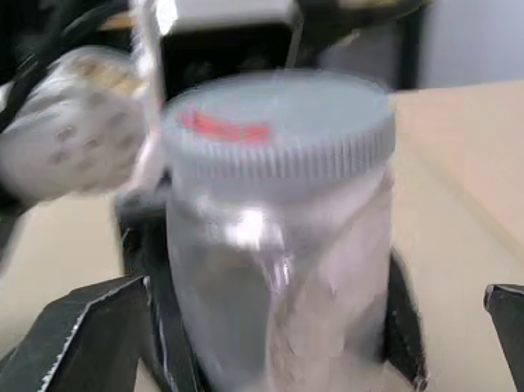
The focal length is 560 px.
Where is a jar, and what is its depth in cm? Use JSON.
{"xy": [279, 209], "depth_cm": 9.5}
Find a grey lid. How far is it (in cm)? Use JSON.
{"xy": [254, 143], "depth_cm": 9.4}
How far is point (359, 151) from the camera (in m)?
0.10
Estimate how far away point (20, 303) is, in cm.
36.8
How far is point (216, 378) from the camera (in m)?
0.12
